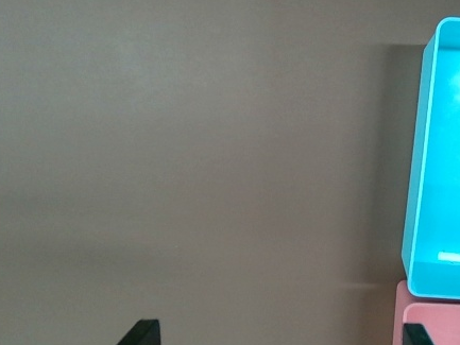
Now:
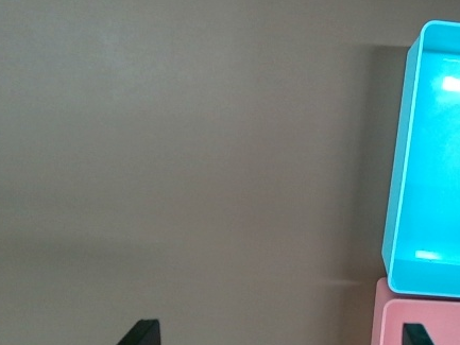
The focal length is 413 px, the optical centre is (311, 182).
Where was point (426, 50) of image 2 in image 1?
[443, 47]
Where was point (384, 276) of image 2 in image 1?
[403, 279]
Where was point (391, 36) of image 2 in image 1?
[406, 34]
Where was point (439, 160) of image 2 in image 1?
[458, 160]
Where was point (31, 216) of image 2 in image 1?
[55, 222]
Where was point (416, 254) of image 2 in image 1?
[439, 256]
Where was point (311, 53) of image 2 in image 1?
[326, 54]
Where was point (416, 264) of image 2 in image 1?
[437, 267]
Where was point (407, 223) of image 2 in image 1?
[427, 224]
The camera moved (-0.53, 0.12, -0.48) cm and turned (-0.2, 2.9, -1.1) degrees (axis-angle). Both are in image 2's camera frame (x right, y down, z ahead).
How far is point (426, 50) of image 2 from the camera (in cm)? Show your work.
In image 1: (443, 47)
Lens distortion: small
With the camera's turn undone = (443, 47) rotated by (0.2, -2.9, 1.1) degrees = (423, 50)
Disparity in x = 423 - 426 = -3 px, too small to triangulate
Depth by eye ≈ 56.2 cm
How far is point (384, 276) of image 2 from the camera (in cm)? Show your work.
In image 1: (403, 279)
Lens distortion: small
With the camera's turn undone = (403, 279) rotated by (0.2, -2.9, 1.1) degrees = (379, 278)
Disparity in x = 379 - 384 = -5 px, too small to triangulate
Depth by eye ≈ 60.4 cm
